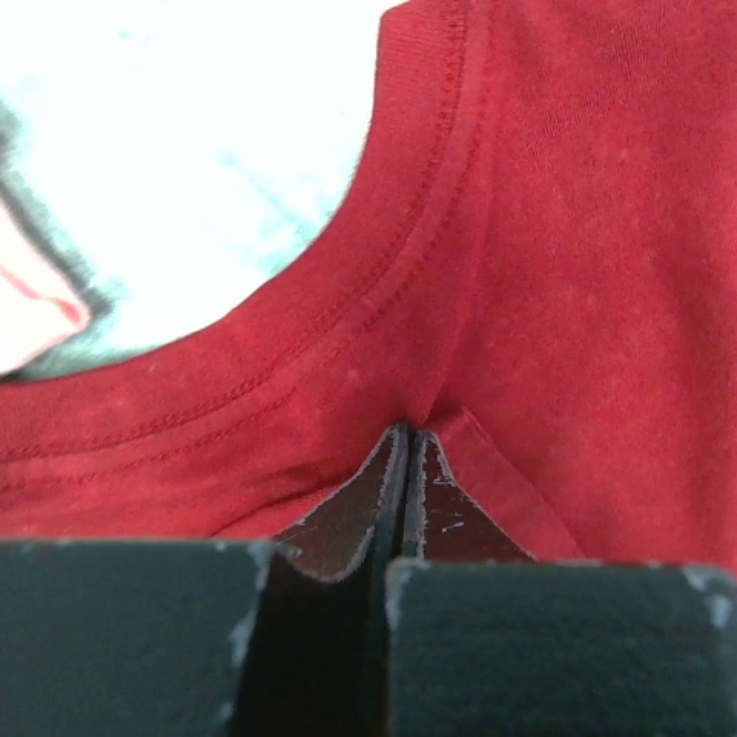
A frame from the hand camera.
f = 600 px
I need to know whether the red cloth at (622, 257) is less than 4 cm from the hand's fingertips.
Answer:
no
